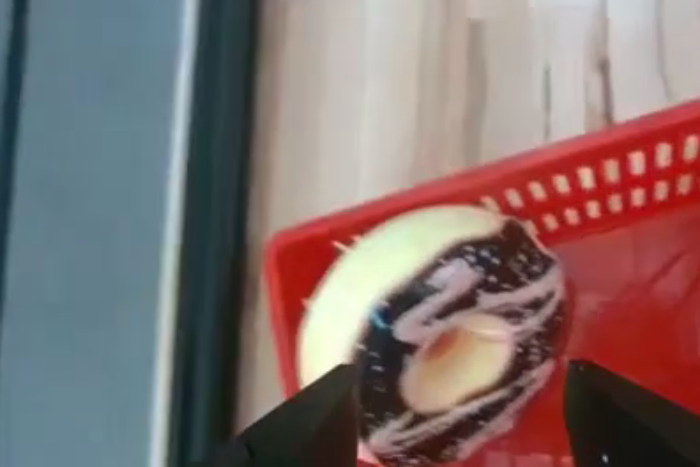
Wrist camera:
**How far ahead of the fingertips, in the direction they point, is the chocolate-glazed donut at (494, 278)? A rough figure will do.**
5 centimetres

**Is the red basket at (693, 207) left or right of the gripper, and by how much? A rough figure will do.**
Right 8 centimetres

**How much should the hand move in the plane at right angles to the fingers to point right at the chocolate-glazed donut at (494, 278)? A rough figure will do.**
Right 1 centimetre, up 0 centimetres

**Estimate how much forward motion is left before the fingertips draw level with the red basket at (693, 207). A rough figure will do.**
9 centimetres

